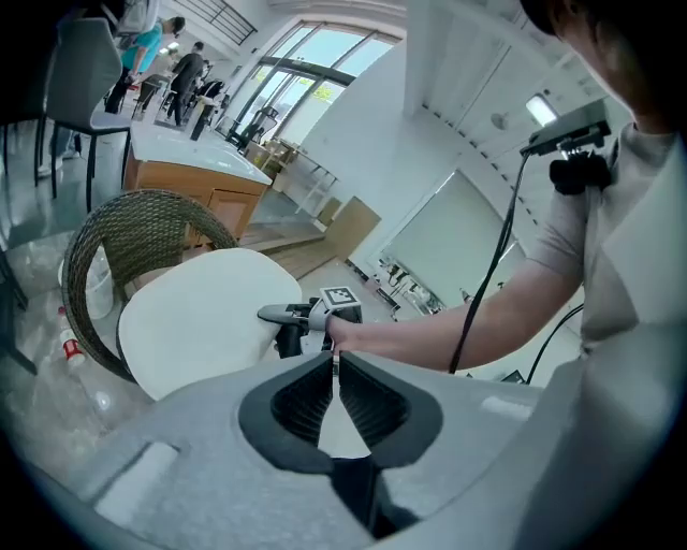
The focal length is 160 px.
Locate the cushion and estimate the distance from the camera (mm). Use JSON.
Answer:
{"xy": [199, 316], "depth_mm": 228}

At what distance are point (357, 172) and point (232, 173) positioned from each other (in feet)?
8.086

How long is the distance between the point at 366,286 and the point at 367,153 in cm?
228.4

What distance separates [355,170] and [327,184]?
0.590m

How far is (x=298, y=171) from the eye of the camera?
8.351ft

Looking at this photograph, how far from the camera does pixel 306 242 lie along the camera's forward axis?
2.078 m

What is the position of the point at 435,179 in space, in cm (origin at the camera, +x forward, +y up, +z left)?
(226.4, 157.1, -155.9)

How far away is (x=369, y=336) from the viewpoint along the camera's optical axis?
0.241m

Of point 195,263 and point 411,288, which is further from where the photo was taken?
point 411,288

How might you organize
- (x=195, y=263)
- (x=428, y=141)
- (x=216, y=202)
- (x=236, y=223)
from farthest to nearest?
(x=428, y=141) → (x=236, y=223) → (x=216, y=202) → (x=195, y=263)

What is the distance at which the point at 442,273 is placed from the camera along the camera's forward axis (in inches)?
104.70

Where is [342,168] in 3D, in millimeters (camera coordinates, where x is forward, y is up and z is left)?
(2515, 1834, -20)

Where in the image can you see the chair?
(129, 235)

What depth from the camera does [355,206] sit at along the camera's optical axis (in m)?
2.621

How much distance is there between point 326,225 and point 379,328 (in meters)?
2.771

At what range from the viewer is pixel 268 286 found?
38.0cm

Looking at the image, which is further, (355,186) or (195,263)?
(355,186)

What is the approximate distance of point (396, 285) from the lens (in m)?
2.819

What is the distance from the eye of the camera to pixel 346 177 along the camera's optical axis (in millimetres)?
2548
